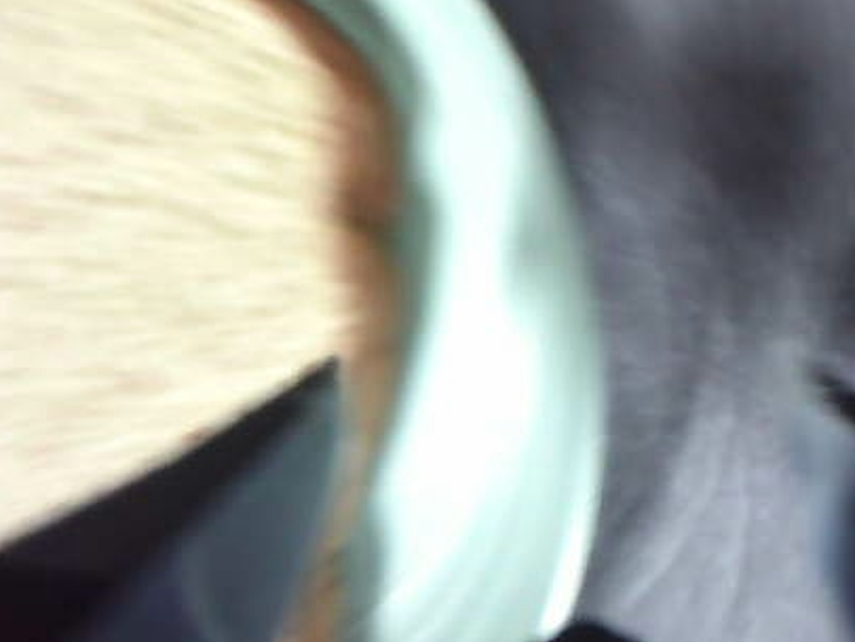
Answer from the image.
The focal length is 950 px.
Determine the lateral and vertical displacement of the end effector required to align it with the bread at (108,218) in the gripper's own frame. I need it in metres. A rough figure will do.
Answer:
left by 0.08 m / up by 0.01 m
